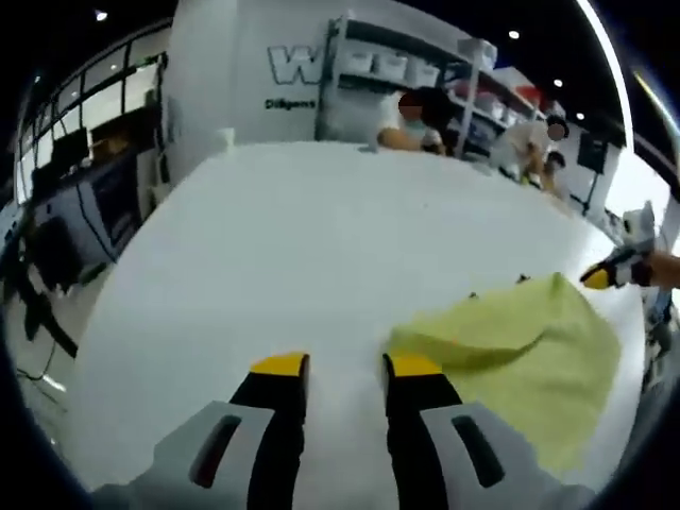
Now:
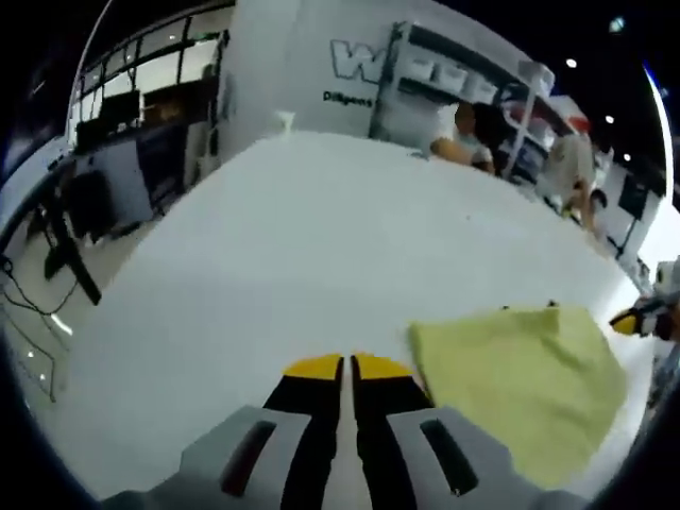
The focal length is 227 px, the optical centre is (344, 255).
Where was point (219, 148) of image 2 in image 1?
[170, 174]
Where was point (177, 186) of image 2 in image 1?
[135, 220]
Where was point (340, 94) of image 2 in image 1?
[282, 99]
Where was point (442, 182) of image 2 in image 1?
[394, 172]
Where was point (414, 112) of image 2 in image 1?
[358, 106]
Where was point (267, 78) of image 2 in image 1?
[208, 95]
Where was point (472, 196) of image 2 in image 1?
[426, 181]
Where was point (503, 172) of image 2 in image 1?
[454, 151]
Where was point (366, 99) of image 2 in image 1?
[308, 101]
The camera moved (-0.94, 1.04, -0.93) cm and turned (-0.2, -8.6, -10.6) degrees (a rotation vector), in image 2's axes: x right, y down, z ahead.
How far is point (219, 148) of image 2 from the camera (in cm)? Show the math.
In image 1: (170, 174)
Lens distortion: too large to triangulate
Depth: about 196.0 cm
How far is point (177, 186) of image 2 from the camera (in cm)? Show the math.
In image 1: (135, 220)
Lens distortion: too large to triangulate
Depth: about 161.7 cm
